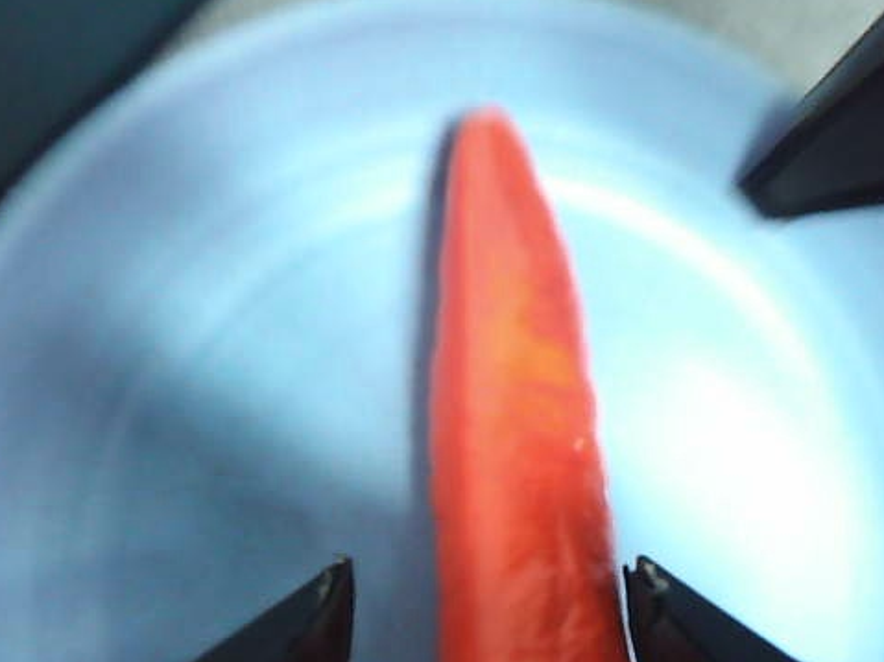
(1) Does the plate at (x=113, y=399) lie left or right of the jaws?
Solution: left
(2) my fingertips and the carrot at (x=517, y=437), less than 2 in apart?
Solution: yes
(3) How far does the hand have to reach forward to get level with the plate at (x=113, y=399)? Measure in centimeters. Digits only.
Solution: 2.5
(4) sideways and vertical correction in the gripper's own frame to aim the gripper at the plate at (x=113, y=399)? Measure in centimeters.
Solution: left 6.7; up 2.3
